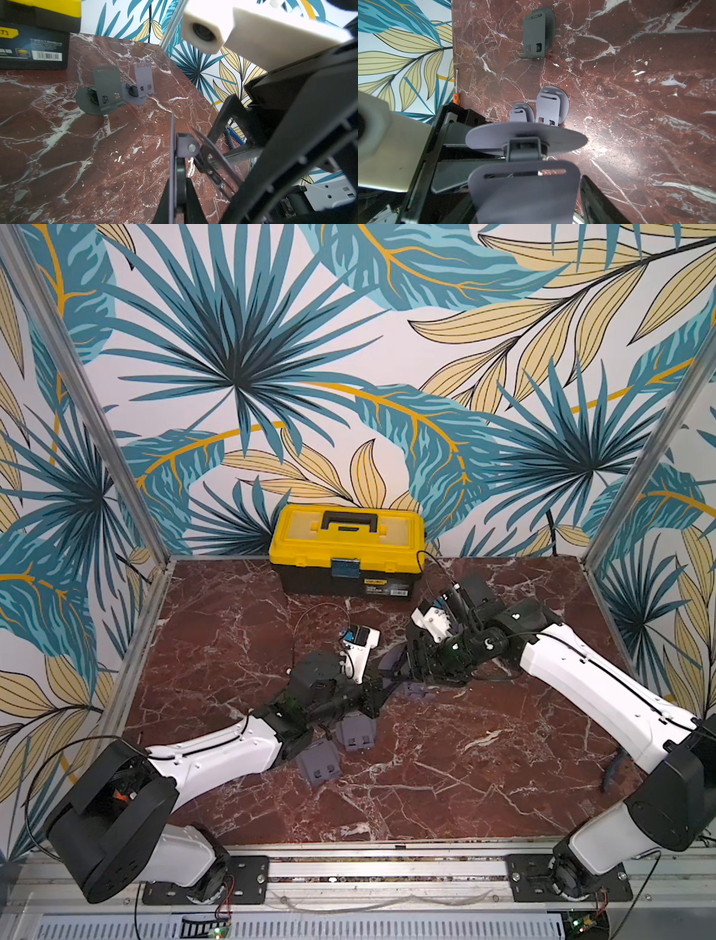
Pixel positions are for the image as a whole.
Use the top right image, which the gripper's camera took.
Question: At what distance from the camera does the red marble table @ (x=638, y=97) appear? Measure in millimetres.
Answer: 201 mm

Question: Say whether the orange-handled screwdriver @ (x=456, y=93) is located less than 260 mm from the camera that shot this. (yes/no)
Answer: no

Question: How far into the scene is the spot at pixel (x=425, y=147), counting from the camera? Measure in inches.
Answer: 4.3 in

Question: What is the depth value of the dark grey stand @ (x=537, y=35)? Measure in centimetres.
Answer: 26.3 cm

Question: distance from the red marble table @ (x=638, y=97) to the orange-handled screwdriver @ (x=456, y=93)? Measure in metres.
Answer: 0.607 m

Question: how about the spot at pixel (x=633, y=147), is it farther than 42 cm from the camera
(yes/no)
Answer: no

